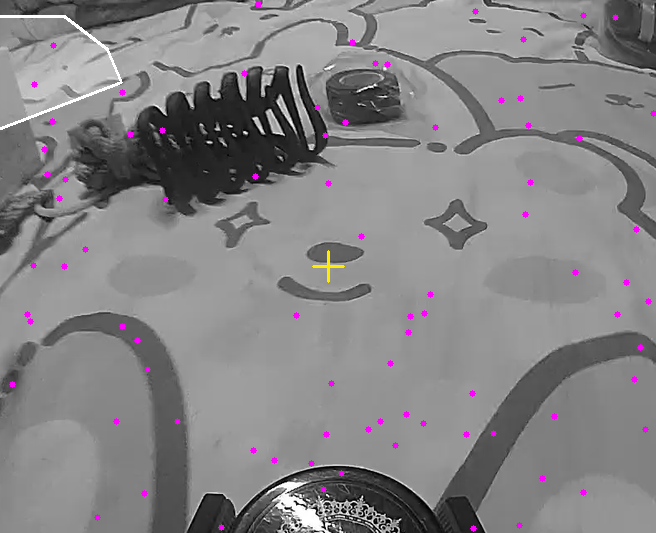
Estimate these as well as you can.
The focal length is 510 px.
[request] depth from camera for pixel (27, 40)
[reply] 902 mm
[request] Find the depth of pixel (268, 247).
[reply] 228 mm
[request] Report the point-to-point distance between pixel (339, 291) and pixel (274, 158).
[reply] 111 mm
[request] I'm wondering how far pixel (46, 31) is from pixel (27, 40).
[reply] 68 mm
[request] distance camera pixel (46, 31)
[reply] 876 mm
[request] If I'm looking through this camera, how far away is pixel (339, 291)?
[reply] 198 mm
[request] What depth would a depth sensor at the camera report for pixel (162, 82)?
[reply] 489 mm
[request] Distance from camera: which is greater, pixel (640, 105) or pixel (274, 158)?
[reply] Pixel (640, 105)
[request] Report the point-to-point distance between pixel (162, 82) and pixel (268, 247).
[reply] 350 mm
